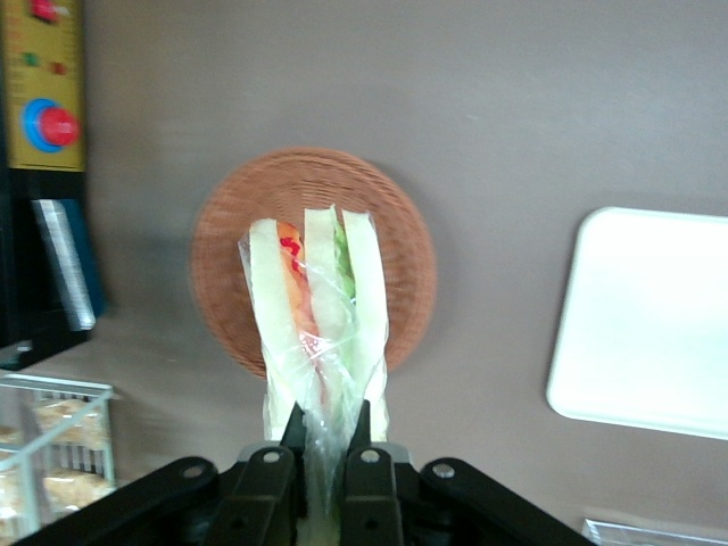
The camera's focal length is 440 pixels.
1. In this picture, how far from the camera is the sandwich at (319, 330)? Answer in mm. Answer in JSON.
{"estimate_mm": 157}
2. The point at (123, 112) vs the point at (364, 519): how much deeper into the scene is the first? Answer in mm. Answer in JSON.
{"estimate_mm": 470}
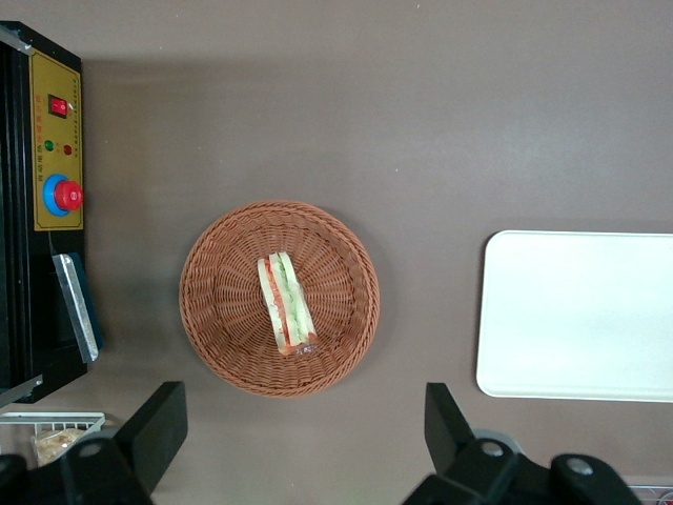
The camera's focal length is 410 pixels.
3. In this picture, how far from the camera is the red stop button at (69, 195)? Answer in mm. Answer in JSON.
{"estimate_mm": 572}
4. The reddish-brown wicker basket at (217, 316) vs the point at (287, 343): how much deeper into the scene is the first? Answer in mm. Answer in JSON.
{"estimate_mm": 104}
